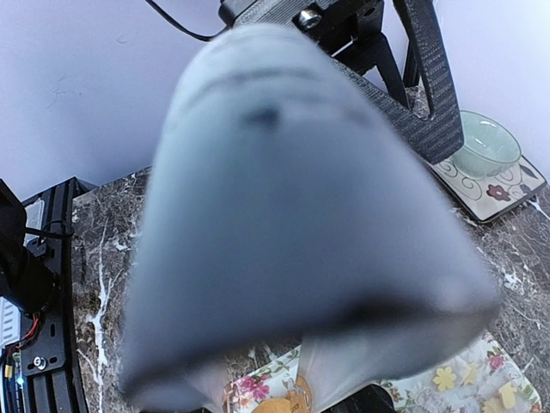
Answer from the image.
Tell me the sideways offset of the flower-patterned tray at (x=487, y=198) relative to the end effector. Report lengths in cm. Tell me briefly.
About 29.3 centimeters right, I think.

Estimate the distance from the camera to the flower-patterned tray at (x=487, y=198). Report lengths in cm. Tell me briefly.
31.8 centimeters or so.

